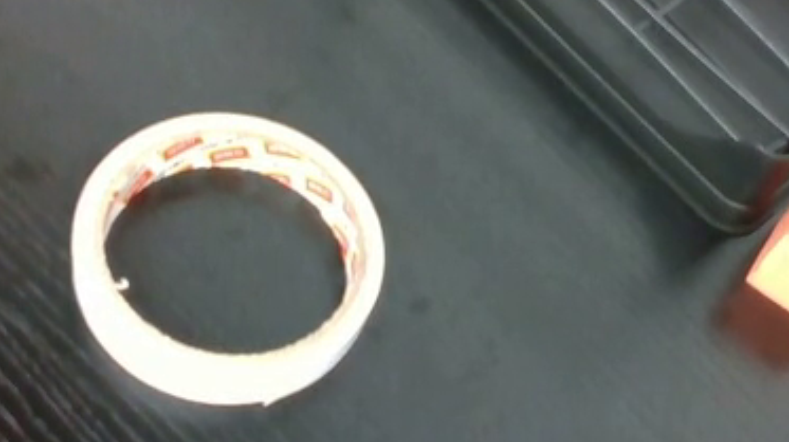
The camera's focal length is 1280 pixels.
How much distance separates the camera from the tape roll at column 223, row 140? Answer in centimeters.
41.8 centimeters.
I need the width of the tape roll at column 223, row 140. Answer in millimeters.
94 millimeters.
